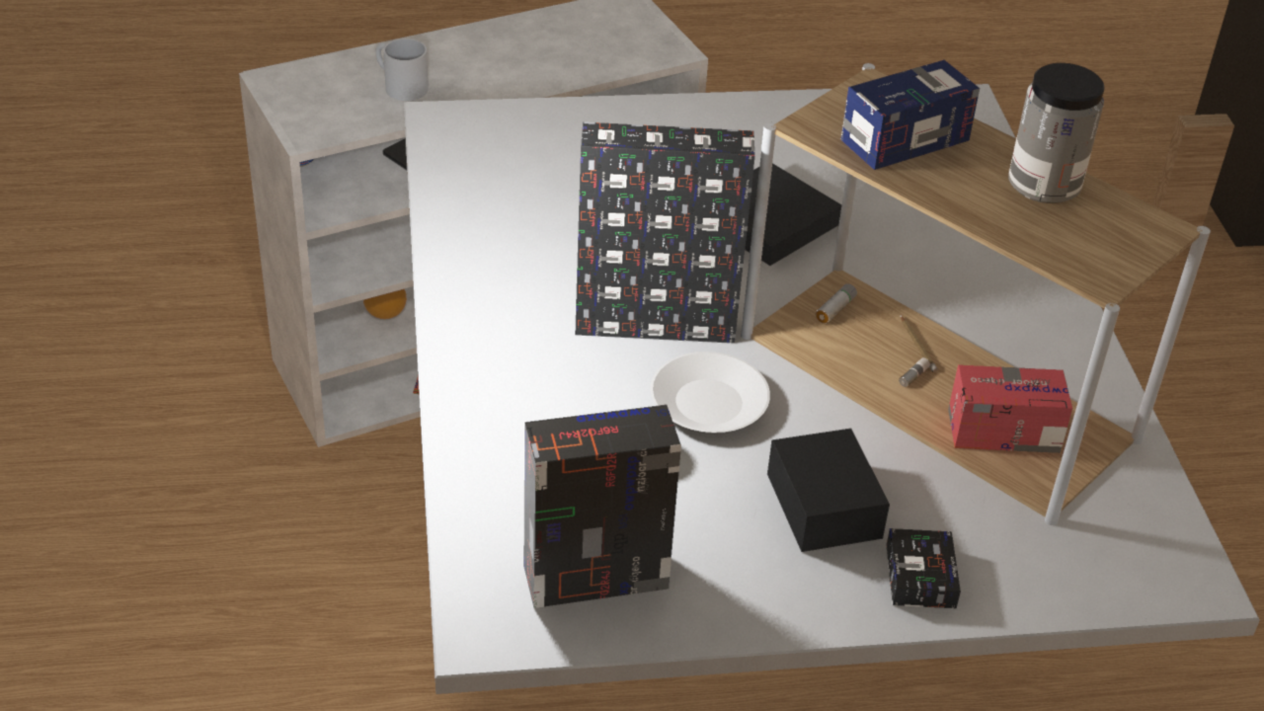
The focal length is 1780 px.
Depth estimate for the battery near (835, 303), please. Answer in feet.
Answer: 7.5
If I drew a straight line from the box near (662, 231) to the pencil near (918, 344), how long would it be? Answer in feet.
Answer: 1.2
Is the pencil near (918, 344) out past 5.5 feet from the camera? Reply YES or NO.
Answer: YES
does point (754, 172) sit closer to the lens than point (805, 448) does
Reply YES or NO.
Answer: NO
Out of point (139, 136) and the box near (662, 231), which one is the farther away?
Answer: point (139, 136)
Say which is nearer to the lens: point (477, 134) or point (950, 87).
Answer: point (950, 87)
